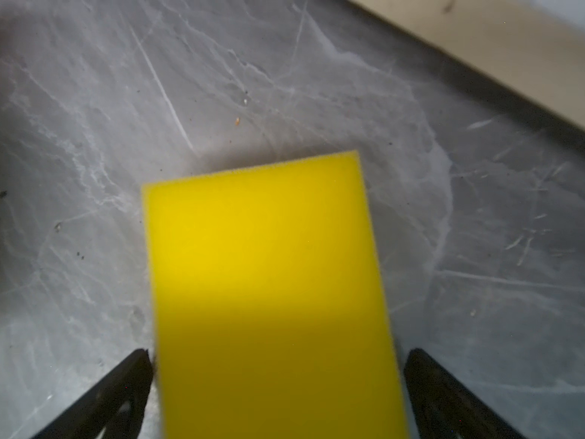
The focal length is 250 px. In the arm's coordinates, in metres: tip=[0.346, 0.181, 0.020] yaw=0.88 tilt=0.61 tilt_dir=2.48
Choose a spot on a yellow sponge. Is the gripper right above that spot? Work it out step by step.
Yellow sponge: at (278, 371)
Spot straight below the gripper: (278, 362)
Error right in the image: about 0.001 m
Error up in the image: about 0.007 m (as if seen from straight overhead; perspective puts the point's pixel below the landing spot)
Image right, in the arm's axes = (cos(yaw), sin(yaw)) = (cos(0.88), sin(0.88)) = (0.637, 0.771)
Image up, in the arm's axes = (-sin(yaw), cos(yaw)) = (-0.771, 0.637)
Move = error right * image right + error up * image up = 0.001 * (0.637, 0.771) + 0.007 * (-0.771, 0.637) = (-0.005, 0.005) m
Goal = tip + move = (0.346, 0.181) + (-0.005, 0.005) = (0.341, 0.186) m
Length of the move = sqrt((-0.005)^2 + 0.005^2) = 0.007 m
Lined up (within 0.02 m)? 0.007 < 0.02, so yes
